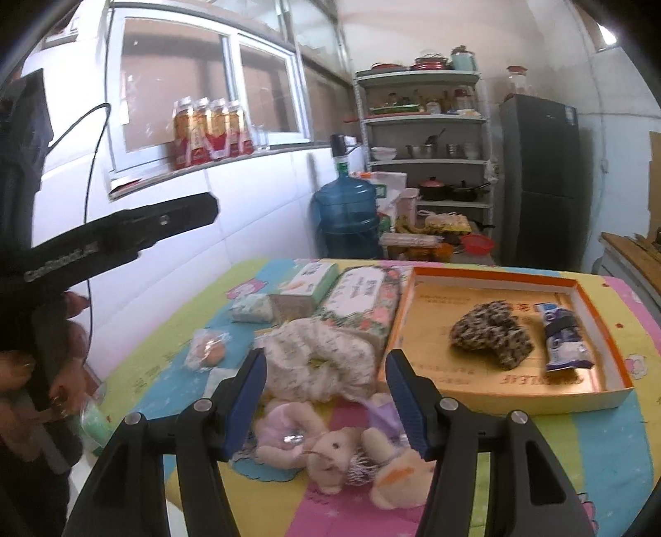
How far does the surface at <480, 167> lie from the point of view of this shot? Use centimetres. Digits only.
170.5
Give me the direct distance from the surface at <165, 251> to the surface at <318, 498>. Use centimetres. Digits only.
50.2
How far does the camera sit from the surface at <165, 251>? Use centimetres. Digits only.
44.2
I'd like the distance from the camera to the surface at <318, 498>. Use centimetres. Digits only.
15.0
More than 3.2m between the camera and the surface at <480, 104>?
No
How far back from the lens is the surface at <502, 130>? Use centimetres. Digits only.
140.3
